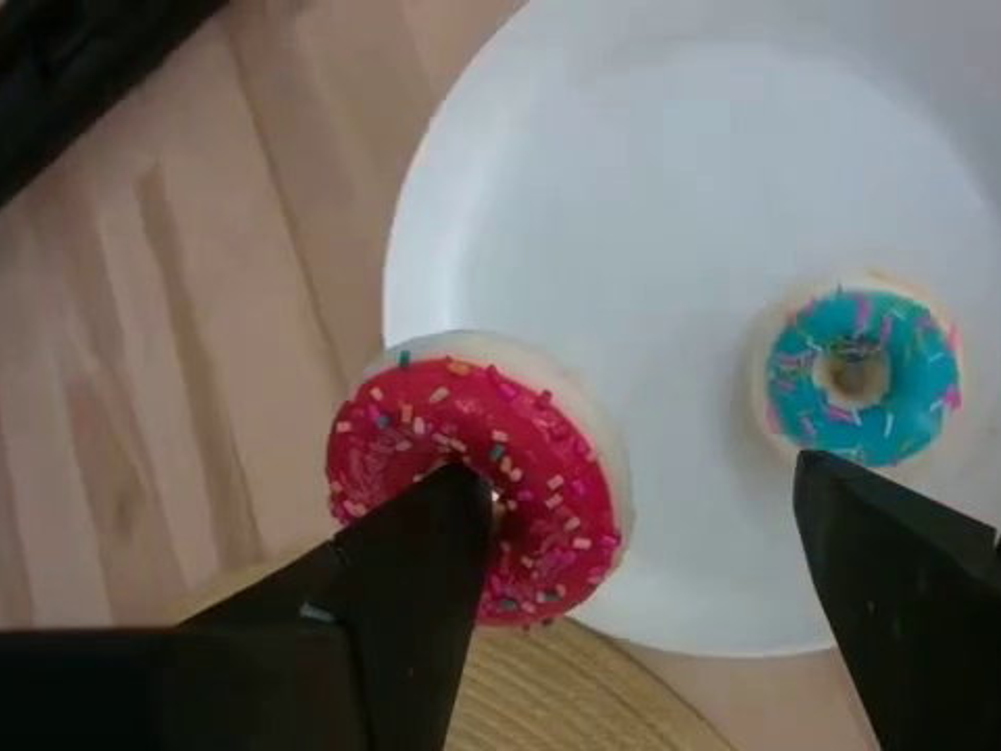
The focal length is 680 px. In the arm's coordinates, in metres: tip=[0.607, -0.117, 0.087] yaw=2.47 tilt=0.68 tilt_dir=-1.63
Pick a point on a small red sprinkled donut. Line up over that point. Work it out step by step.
Small red sprinkled donut: pixel (464, 399)
Spot straight below the gripper: (657, 487)
Offset right in the image ~ -0.017 m
Offset up in the image ~ 0.011 m
Image right, in the arm's axes = (cos(yaw), sin(yaw)) = (cos(2.47), sin(2.47)) = (-0.783, 0.622)
Image up, in the arm's axes = (-sin(yaw), cos(yaw)) = (-0.622, -0.783)
Move = offset right * image right + offset up * image up = -0.017 * (-0.783, 0.622) + 0.011 * (-0.622, -0.783) = (0.006, -0.019) m
Target = tip + move = (0.607, -0.117) + (0.006, -0.019) = (0.613, -0.136) m
Length of the move = sqrt(0.006**2 + (-0.019)**2) = 0.01992 m
Lined up already (within 0.02 m)? 0.01992 < 0.02, so yes
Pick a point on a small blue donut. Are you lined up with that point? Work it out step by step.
Small blue donut: pixel (858, 324)
Spot straight below the gripper: (657, 487)
Offset right in the image ~ 0.029 m
Offset up in the image ~ 0.038 m
Image right, in the arm's axes = (cos(yaw), sin(yaw)) = (cos(2.47), sin(2.47)) = (-0.783, 0.622)
Image up, in the arm's axes = (-sin(yaw), cos(yaw)) = (-0.622, -0.783)
Move = offset right * image right + offset up * image up = 0.029 * (-0.783, 0.622) + 0.038 * (-0.622, -0.783) = (-0.046, -0.012) m
Target = tip + move = (0.607, -0.117) + (-0.046, -0.012) = (0.561, -0.129) m
Length of the move = sqrt((-0.046)**2 + (-0.012)**2) = 0.048 m
Lined up (within 0.02 m)? 0.048 >= 0.02, so no
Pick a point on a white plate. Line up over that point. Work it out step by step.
White plate: pixel (695, 153)
Spot straight below the gripper: (657, 487)
Offset right in the image ~ -0.013 m (measured in the arm's xy plane; from this camera angle, the point appears right of the landing spot)
Offset up in the image ~ 0.098 m
Image right, in the arm's axes = (cos(yaw), sin(yaw)) = (cos(2.47), sin(2.47)) = (-0.783, 0.622)
Image up, in the arm's axes = (-sin(yaw), cos(yaw)) = (-0.622, -0.783)
Move = offset right * image right + offset up * image up = -0.013 * (-0.783, 0.622) + 0.098 * (-0.622, -0.783) = (-0.051, -0.085) m
Target = tip + move = (0.607, -0.117) + (-0.051, -0.085) = (0.556, -0.202) m
Length of the move = sqrt((-0.051)**2 + (-0.085)**2) = 0.099 m
Lined up already (within 0.02 m)? 0.099 >= 0.02, so no
